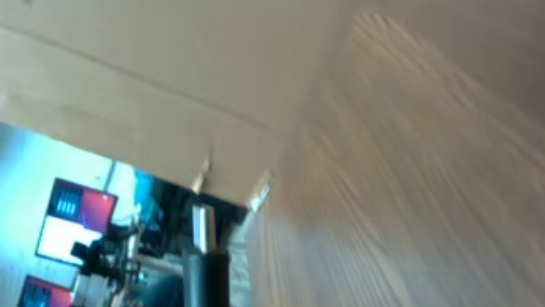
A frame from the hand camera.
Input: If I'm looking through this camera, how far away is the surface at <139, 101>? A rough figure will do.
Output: The camera is 0.77 metres from the surface at <139, 101>.
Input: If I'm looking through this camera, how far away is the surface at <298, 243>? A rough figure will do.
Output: The camera is 0.65 metres from the surface at <298, 243>.
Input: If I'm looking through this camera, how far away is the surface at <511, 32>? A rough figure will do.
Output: The camera is 0.43 metres from the surface at <511, 32>.
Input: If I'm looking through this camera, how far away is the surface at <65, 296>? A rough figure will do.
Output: The camera is 3.40 metres from the surface at <65, 296>.
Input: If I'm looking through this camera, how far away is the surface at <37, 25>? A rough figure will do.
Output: The camera is 0.71 metres from the surface at <37, 25>.
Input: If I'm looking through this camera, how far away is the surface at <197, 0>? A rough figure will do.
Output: The camera is 0.73 metres from the surface at <197, 0>.
